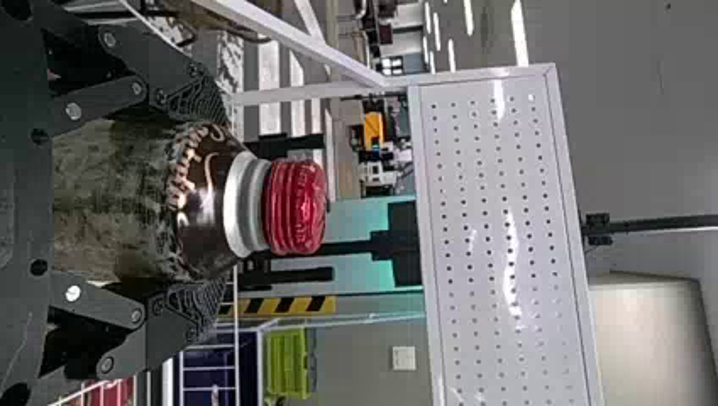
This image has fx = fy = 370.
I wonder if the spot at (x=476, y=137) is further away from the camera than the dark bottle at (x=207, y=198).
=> Yes.
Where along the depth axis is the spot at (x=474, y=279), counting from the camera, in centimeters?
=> From the lens, the spot at (x=474, y=279) is about 44.2 cm away.
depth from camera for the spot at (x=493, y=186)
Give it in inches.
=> The spot at (x=493, y=186) has a depth from the camera of 17.8 in.
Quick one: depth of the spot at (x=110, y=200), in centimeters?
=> From the lens, the spot at (x=110, y=200) is about 11.6 cm away.
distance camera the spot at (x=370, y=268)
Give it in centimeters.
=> The spot at (x=370, y=268) appears at a camera distance of 206.7 cm.
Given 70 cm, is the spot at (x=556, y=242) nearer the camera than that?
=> Yes.
